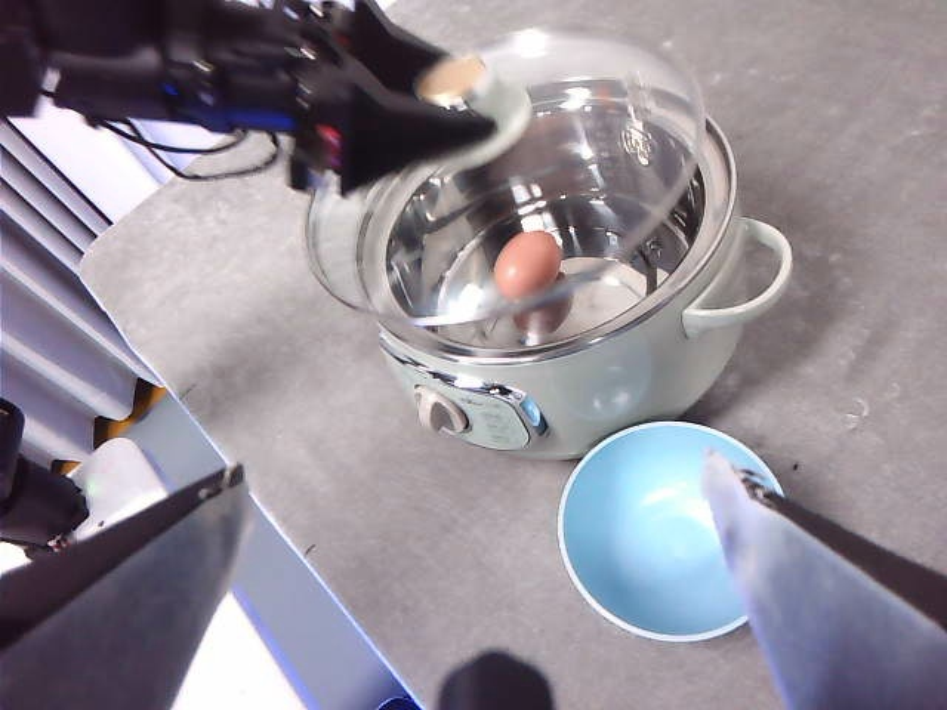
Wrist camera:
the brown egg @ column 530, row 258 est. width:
0.050 metres.
